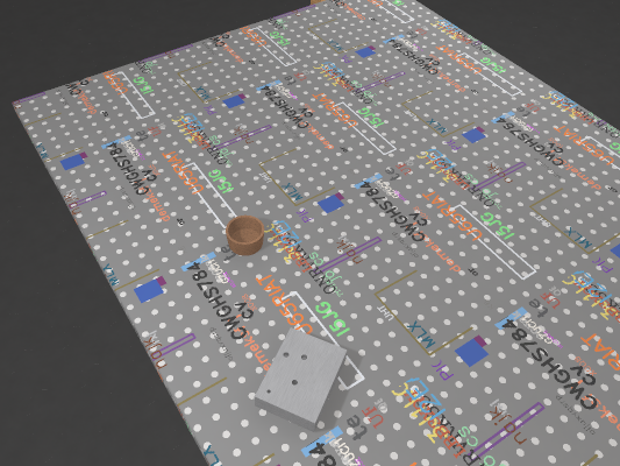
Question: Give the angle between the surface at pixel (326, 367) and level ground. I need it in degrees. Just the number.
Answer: 0

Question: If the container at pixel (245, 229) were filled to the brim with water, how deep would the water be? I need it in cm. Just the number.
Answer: 3.0

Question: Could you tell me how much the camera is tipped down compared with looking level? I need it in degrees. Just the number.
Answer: 49

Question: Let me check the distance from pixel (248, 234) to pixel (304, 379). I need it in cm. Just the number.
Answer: 32.2

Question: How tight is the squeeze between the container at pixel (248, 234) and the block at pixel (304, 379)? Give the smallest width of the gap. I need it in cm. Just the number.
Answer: 18.3

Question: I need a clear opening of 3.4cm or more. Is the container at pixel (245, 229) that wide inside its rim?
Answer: yes

